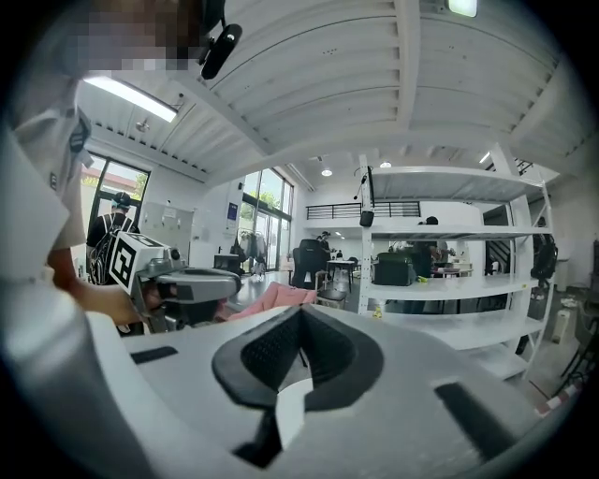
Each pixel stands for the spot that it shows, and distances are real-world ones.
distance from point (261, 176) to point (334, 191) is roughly 12.8 feet
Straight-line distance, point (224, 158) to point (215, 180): 2.0 feet.
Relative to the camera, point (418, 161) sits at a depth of 14.7 feet.
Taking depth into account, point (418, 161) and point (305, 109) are 19.7 feet apart.
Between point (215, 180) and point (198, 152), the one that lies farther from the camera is point (215, 180).
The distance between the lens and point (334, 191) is 23.7 feet.
